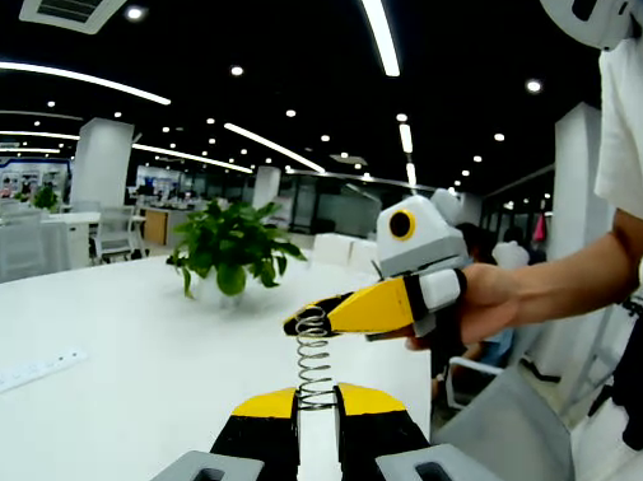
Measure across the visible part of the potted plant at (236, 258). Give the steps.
Real size ≈ 23.7 cm
Opposite edges: (235, 204), (238, 295)
Size in pixels = √((238 − 235)² + (295 − 204)²) = 91 px
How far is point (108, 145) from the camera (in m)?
3.984
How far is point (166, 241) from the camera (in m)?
4.378
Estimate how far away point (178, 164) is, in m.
5.656
